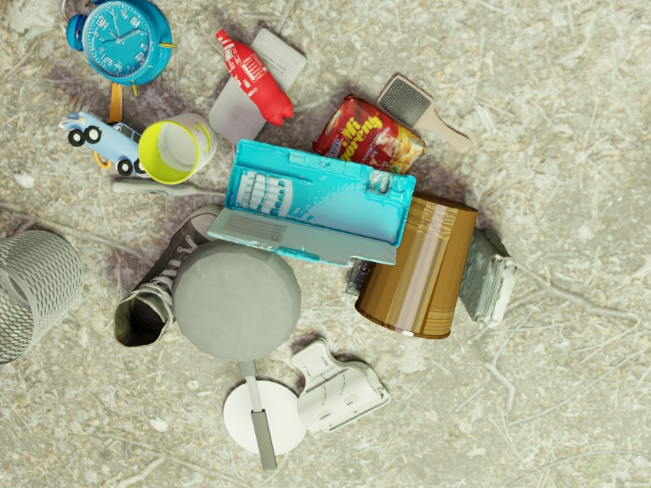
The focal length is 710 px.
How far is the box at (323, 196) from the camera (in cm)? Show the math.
Opposite edges: (226, 188), (404, 229)
True span ≈ 22.5 cm
Span in the image = √((404 − 226)² + (229 − 188)²) = 183 px
Depth = focal length × true span / span in the image = 710 × 22.5 / 183 = 87.3 cm
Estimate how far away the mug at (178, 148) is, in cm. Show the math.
Opposite edges: (137, 147), (217, 147)
True span ≈ 10.7 cm
Span in the image = 217 − 137 = 80 px
Depth = focal length × true span / span in the image = 710 × 10.7 / 80 = 95.0 cm
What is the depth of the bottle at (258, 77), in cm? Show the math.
Opposite edges: (218, 31), (285, 119)
True span ≈ 14.4 cm
Span in the image = √((285 − 218)² + (119 − 31)²) = 111 px
Depth = focal length × true span / span in the image = 710 × 14.4 / 111 = 92.1 cm
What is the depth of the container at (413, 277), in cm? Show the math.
Opposite edges: (435, 196), (397, 332)
True span ≈ 18.7 cm
Span in the image = √((435 − 397)² + (332 − 196)²) = 141 px
Depth = focal length × true span / span in the image = 710 × 18.7 / 141 = 94.2 cm
